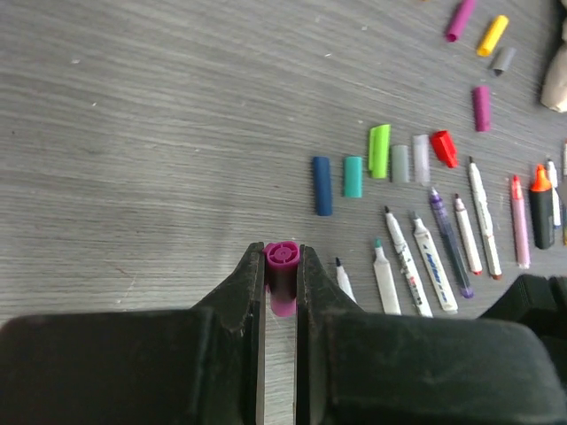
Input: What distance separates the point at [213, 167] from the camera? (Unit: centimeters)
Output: 21.3 centimeters
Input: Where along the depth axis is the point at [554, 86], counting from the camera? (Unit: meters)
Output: 0.365 meters
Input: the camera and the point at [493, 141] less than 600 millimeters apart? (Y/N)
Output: Y
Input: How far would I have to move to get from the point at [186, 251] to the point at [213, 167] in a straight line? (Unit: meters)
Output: 0.053 meters
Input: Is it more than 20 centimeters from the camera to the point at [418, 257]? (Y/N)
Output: Y
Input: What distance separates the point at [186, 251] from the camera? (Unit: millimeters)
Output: 208 millimeters
